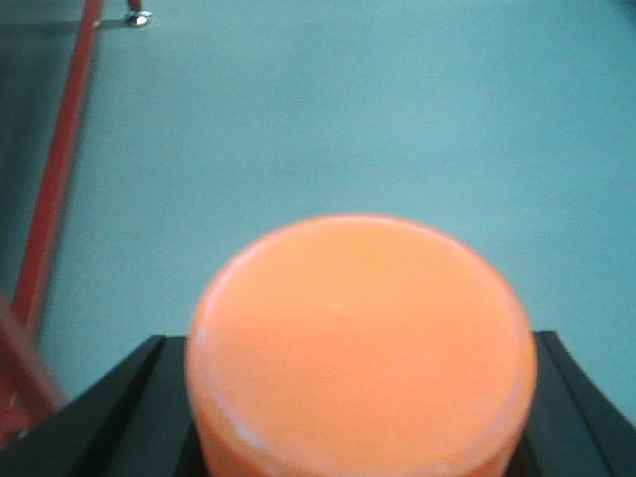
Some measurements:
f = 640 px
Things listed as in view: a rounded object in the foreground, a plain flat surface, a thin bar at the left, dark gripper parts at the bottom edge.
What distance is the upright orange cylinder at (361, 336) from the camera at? 0.10 m
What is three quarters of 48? It is 36
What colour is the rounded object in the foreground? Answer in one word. Orange
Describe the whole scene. A smooth, rounded orange object fills the lower middle of the view, with dark gripper parts on either side of it. Behind it is a plain blue-green surface, and a dark red bar runs along the left side.
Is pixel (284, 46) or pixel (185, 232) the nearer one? Pixel (185, 232)
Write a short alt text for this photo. Close-up of an orange object above a teal surface
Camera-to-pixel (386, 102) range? 1.77 m
